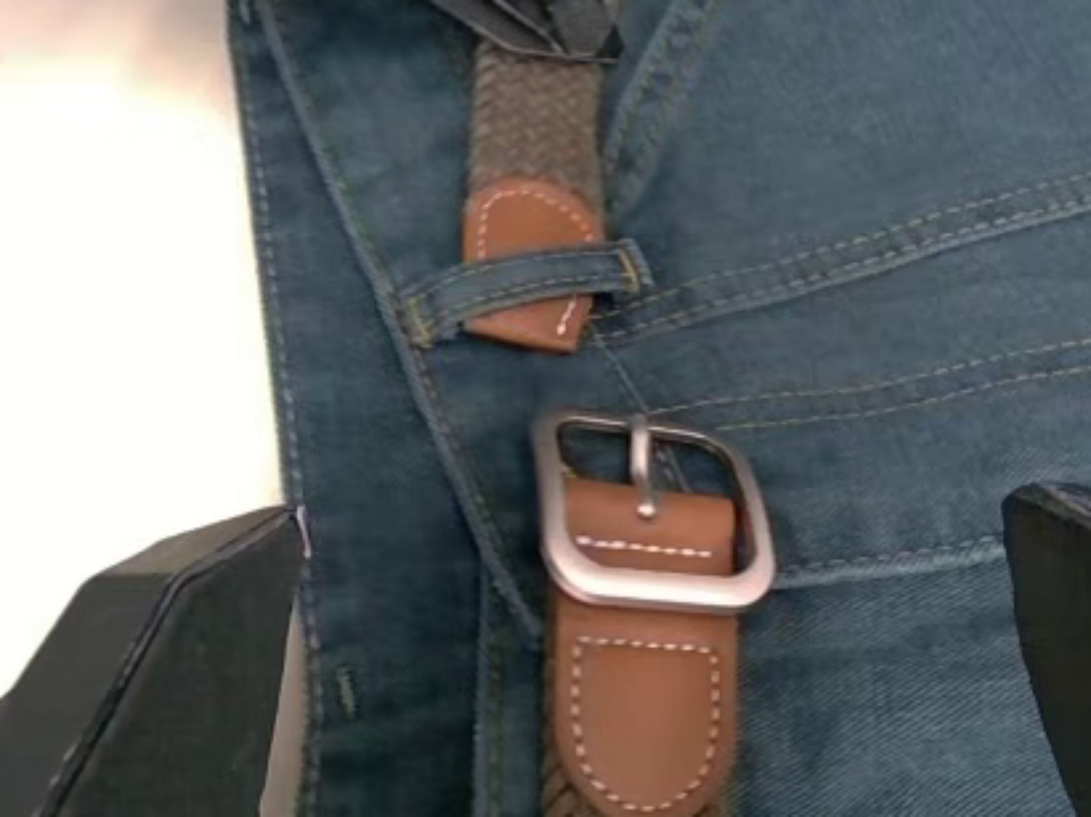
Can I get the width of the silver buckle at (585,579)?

4.1 centimeters

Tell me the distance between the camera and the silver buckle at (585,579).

16.7 centimeters

